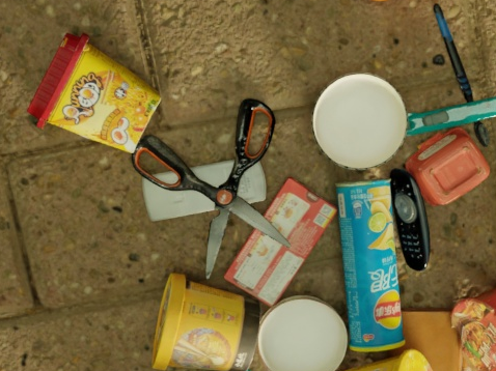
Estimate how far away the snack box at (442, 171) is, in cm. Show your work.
Edge pixels: (417, 185), (479, 147)
Actual size parallel to the image plane: about 8.9 cm
Apparent size = sqrt((479 - 417)^2 + (185 - 147)^2) = 73 px
Focal length: about 950 px
Distance = focal length * actual size / apparent size = 950 * 8.9 / 73 = 115.8 cm
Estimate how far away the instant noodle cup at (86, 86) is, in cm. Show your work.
Edge pixels: (46, 72), (147, 125)
Actual size parallel to the image plane: about 13.3 cm
Apparent size = sqrt((147 - 46)^2 + (125 - 72)^2) = 114 px
Distance = focal length * actual size / apparent size = 950 * 13.3 / 114 = 110.8 cm
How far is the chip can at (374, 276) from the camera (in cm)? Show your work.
Edge pixels: (362, 181), (378, 352)
Actual size parallel to the image plane: about 21.4 cm
Apparent size = sqrt((378 - 362)^2 + (352 - 181)^2) = 172 px
Distance = focal length * actual size / apparent size = 950 * 21.4 / 172 = 118.2 cm
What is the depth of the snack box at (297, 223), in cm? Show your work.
Edge pixels: (314, 193), (247, 293)
Actual size parallel to the image plane: about 15.2 cm
Apparent size = sqrt((314 - 247)^2 + (293 - 193)^2) = 120 px
Distance = focal length * actual size / apparent size = 950 * 15.2 / 120 = 120.3 cm
